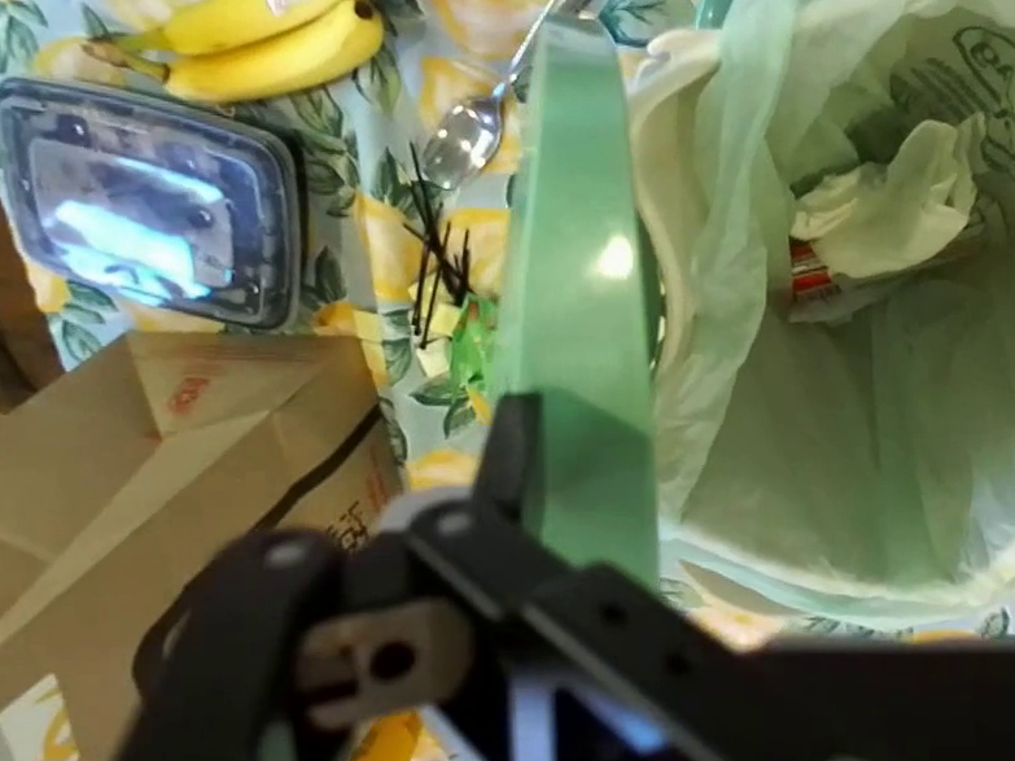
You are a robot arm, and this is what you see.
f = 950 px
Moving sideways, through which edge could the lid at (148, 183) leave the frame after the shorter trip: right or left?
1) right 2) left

2

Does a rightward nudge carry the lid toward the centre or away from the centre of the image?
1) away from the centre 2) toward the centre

2

